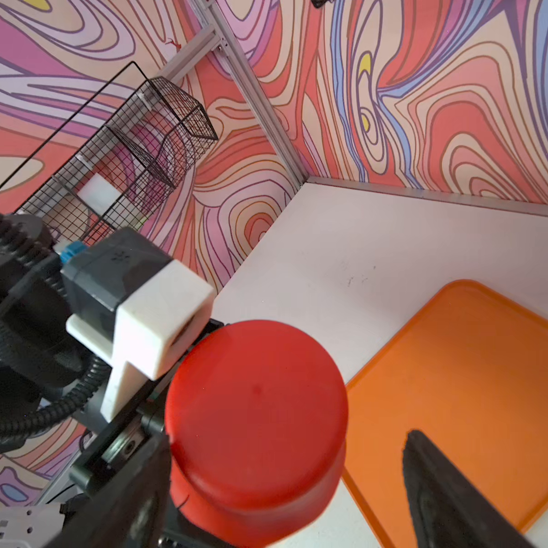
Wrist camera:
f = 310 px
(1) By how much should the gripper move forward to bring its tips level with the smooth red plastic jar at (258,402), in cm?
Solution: Around 0.9 cm.
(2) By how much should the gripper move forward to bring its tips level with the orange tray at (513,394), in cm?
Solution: Around 20.3 cm.
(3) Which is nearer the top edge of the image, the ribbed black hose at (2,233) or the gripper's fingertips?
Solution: The ribbed black hose at (2,233).
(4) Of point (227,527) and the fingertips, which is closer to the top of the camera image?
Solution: The fingertips.
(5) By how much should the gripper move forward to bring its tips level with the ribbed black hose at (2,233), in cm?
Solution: Around 5.4 cm.
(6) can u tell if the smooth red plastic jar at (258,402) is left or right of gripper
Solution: Left.
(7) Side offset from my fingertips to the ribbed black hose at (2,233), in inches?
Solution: 4.6 in to the left.
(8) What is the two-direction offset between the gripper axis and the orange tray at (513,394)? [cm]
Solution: 26.1 cm to the right, 19.2 cm down.
